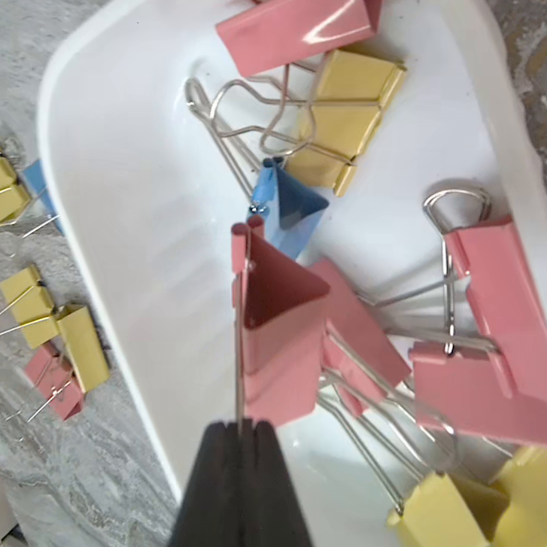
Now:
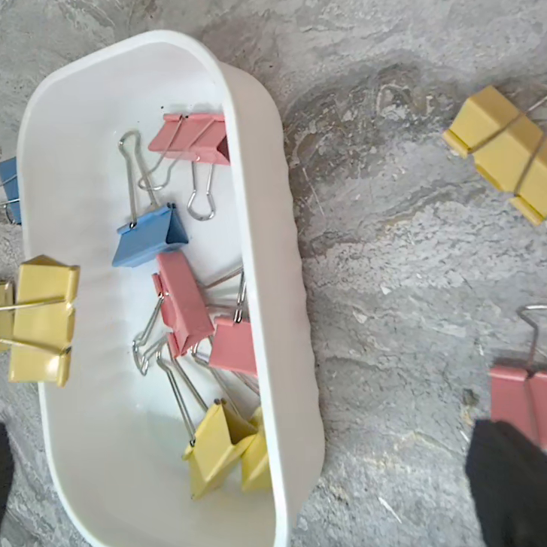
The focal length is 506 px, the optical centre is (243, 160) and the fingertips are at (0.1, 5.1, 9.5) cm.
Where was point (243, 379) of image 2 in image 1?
[480, 434]
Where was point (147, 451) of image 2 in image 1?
[325, 499]
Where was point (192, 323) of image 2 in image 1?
[374, 364]
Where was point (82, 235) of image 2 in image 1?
[166, 258]
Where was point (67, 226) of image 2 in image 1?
[140, 253]
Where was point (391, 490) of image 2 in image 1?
out of view
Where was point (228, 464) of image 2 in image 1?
out of view
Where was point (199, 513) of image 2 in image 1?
out of view
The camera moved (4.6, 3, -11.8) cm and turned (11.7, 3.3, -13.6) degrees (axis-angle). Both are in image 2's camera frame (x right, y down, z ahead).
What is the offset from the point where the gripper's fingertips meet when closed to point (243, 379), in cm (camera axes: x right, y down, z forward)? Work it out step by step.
In image 1: (480, 434)
Lens distortion: small
With the camera's turn undone = (480, 434) rotated by (-11.7, -3.3, 13.6) degrees = (387, 632)
Shift in y = 632 - 379 = 253 px
Pixels from centre = 632 - 160 = 472 px
Depth = (focal length * move down - pixels from centre * move ahead) / shift = (506 * 3 - 472 * (-11.8)) / 253 = (1518 - (-5569.6)) / 253 = 7087.6 / 253 = 28.0 cm
Right of the camera: about 0.0 cm
Down from the camera: about 11.3 cm
From the fingertips = (right, down, depth) - fingertips = (0.0, 11.3, 28.0) - (0.1, 5.1, 9.5) = (-0.1, 6.2, 18.5) cm
Between the fingers? no
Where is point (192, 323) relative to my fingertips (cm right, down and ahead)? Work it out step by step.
In image 1: (374, 364)
Lens distortion: small
With the camera's turn undone = (374, 364) rotated by (-11.7, -3.3, 13.6) degrees = (287, 519)
Shift in y = 519 - 323 = 196 px
Pixels from centre = 519 - 160 = 359 px
Depth = (focal length * move down - pixels from centre * move ahead) / shift = (506 * 3 - 359 * (-11.8)) / 196 = (1518 - (-4236.2)) / 196 = 5754.2 / 196 = 29.4 cm
Right of the camera: about -2.9 cm
Down from the camera: about 8.9 cm
From the fingertips = (right, down, depth) - fingertips = (-2.9, 8.9, 29.4) - (0.1, 5.1, 9.5) = (-3.0, 3.8, 19.9) cm
Between the fingers? no
